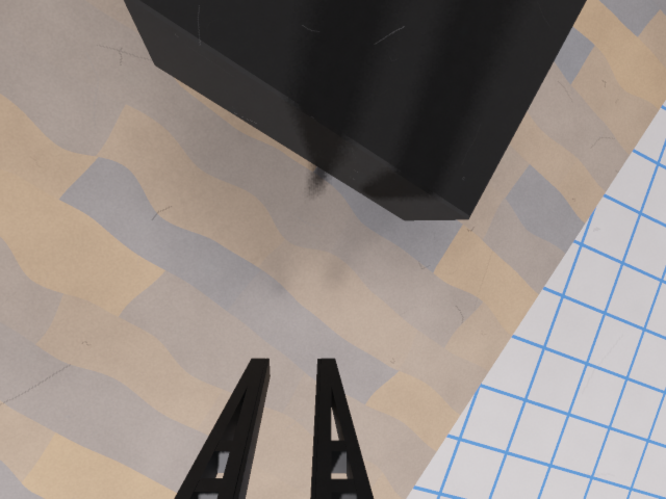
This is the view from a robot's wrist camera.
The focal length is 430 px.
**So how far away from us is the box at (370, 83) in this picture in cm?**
Approximately 10.4 cm.

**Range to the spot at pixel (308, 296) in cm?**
Approximately 14.9 cm.

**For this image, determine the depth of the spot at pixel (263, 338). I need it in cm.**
Approximately 14.6 cm.

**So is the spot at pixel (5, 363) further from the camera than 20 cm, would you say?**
No.

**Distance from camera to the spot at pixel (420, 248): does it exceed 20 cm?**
No.

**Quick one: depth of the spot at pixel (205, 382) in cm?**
Approximately 14.3 cm.

